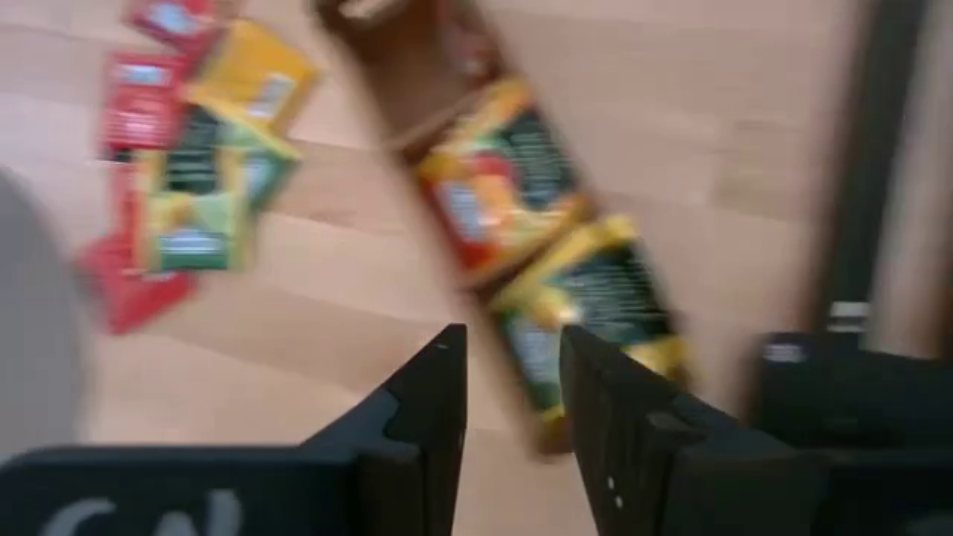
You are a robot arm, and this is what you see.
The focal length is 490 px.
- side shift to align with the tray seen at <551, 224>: right: 2.3 cm
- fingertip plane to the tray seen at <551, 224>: 11.1 cm
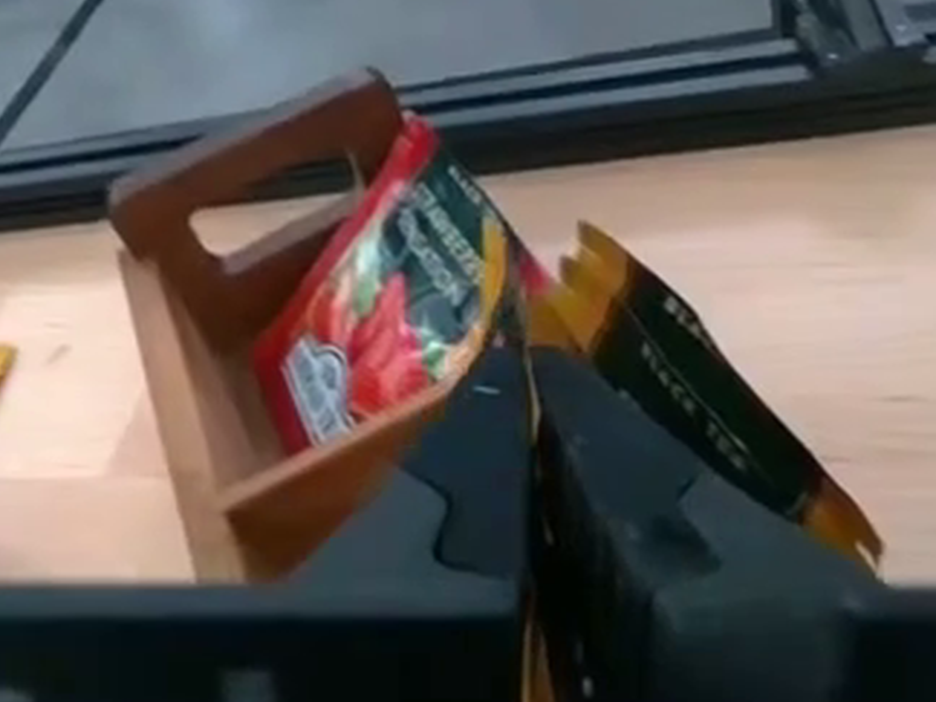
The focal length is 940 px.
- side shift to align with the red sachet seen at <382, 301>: left: 2.3 cm
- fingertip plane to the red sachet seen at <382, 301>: 8.5 cm
